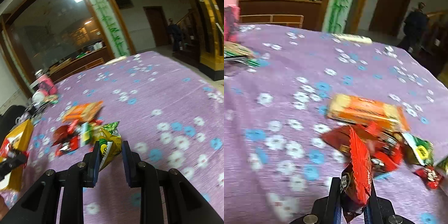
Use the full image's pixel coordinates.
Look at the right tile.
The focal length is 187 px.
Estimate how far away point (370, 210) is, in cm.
8.4
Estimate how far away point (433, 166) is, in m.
0.264
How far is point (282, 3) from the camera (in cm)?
88.6
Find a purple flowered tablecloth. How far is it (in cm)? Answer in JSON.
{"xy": [353, 70], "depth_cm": 44.1}
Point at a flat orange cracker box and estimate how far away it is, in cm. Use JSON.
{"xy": [365, 111], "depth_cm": 27.8}
